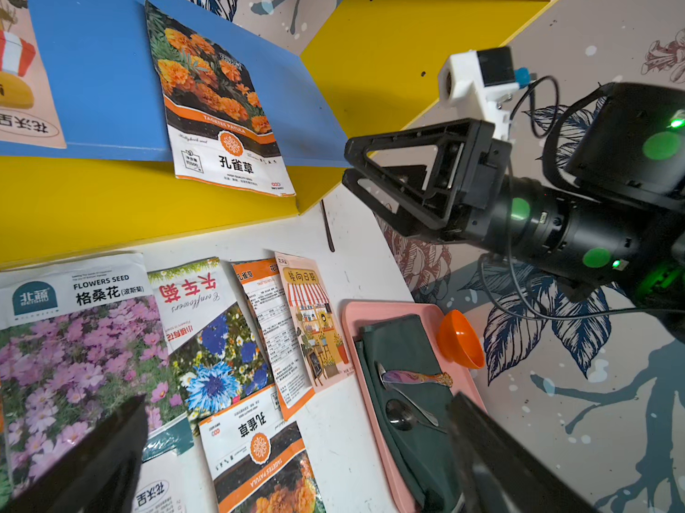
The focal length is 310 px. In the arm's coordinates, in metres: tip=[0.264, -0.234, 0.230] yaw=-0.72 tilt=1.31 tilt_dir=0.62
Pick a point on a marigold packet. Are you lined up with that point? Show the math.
Marigold packet: at (225, 148)
Where the gripper would land if it went straight down: (93, 481)
Offset right in the image ≈ -0.021 m (as if seen from straight overhead; perspective puts the point's pixel right of the landing spot)
Offset up in the image ≈ 0.191 m
Image right, in the arm's axes = (cos(yaw), sin(yaw)) = (cos(-0.72), sin(-0.72)) = (0.752, -0.659)
Image up, in the arm's axes = (-sin(yaw), cos(yaw)) = (0.659, 0.752)
Move = offset right · image right + offset up · image up = -0.021 · (0.752, -0.659) + 0.191 · (0.659, 0.752) = (0.110, 0.157) m
Goal = tip + move = (0.264, -0.234) + (0.110, 0.157) = (0.374, -0.077) m
Distance to move = √(0.110² + 0.157²) = 0.192 m
Lined up (within 0.02 m)? 0.192 ≥ 0.02, so no
